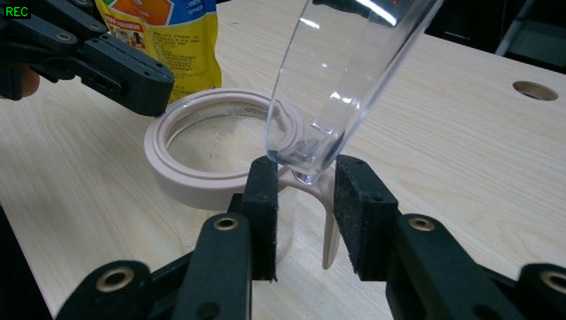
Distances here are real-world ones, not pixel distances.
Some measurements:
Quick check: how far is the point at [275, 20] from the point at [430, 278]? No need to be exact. Best guess: 548 millimetres.
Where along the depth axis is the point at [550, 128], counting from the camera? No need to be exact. Maybe 315 millimetres.
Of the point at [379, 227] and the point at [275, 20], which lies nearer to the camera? The point at [379, 227], it seems.
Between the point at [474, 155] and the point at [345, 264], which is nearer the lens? The nearer one is the point at [345, 264].
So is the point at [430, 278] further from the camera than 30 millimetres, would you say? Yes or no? yes
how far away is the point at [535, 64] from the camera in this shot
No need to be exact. Its depth is about 1361 millimetres.
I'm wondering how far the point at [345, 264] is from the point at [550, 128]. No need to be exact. approx 297 millimetres
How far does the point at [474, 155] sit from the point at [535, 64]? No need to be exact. Close to 1545 millimetres.
